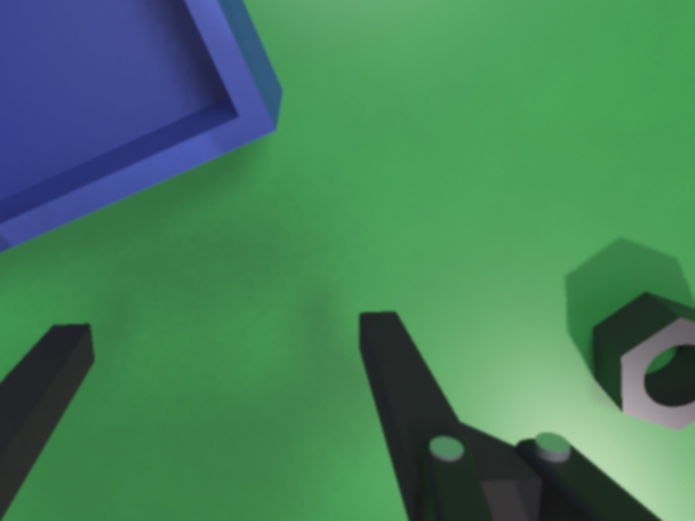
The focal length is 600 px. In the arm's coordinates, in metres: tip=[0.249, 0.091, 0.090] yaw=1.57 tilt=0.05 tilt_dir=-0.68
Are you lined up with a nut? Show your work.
Nut: pixel (680, 377)
Going straight down, the gripper lands at: (249, 231)
Offset right in the picture: about 0.152 m
Offset up in the picture: about -0.056 m
Picture right, in the arm's axes = (cos(yaw), sin(yaw)) = (cos(1.57), sin(1.57)) = (0.001, 1.000)
Picture up, in the arm's axes = (-sin(yaw), cos(yaw)) = (-1.000, 0.001)
Move = offset right * picture right + offset up * picture up = 0.152 * (0.001, 1.000) + (-0.056) * (-1.000, 0.001) = (0.056, 0.152) m
Target = tip + move = (0.249, 0.091) + (0.056, 0.152) = (0.305, 0.243) m
Distance to move = sqrt(0.056^2 + 0.152^2) = 0.162 m
Lined up (within 0.02 m)? 0.162 >= 0.02, so no
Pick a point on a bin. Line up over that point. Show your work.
Bin: pixel (12, 53)
Going straight down, the gripper lands at: (249, 231)
Offset right in the picture: about -0.070 m
Offset up in the picture: about 0.061 m
Picture right, in the arm's axes = (cos(yaw), sin(yaw)) = (cos(1.57), sin(1.57)) = (0.001, 1.000)
Picture up, in the arm's axes = (-sin(yaw), cos(yaw)) = (-1.000, 0.001)
Move = offset right * picture right + offset up * picture up = -0.070 * (0.001, 1.000) + 0.061 * (-1.000, 0.001) = (-0.061, -0.070) m
Target = tip + move = (0.249, 0.091) + (-0.061, -0.070) = (0.188, 0.021) m
Distance to move = sqrt((-0.061)^2 + (-0.070)^2) = 0.093 m
Lined up before moving (within 0.02 m)? 0.093 >= 0.02, so no
